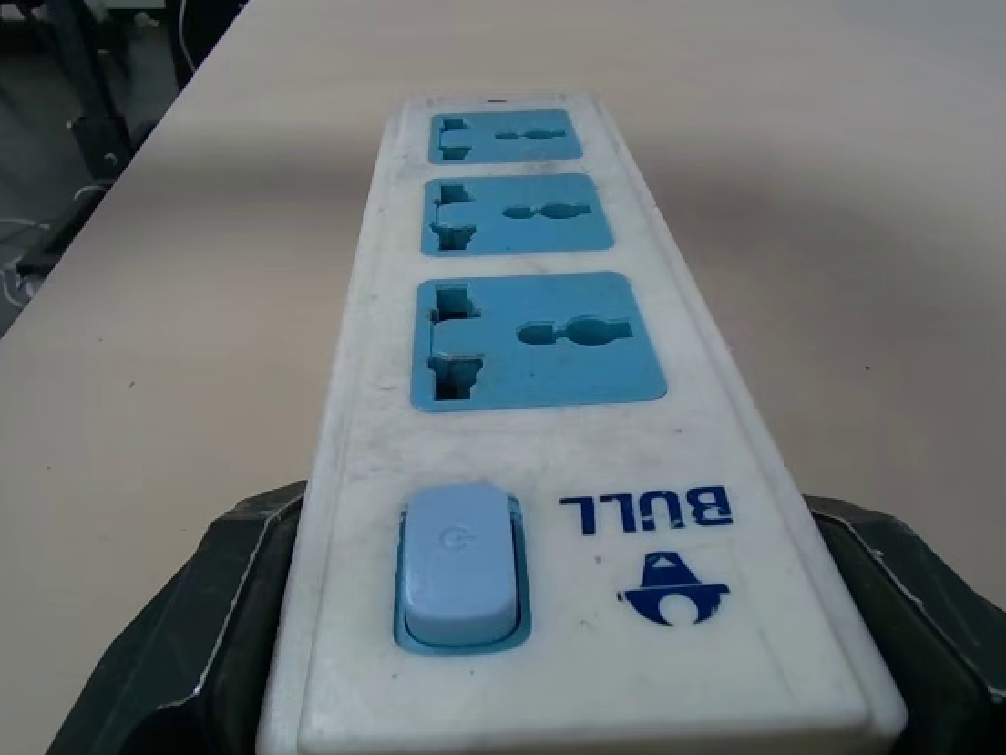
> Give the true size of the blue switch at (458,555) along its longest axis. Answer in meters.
0.016
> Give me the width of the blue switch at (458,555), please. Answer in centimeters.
1.1
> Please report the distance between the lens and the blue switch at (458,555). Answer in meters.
0.066
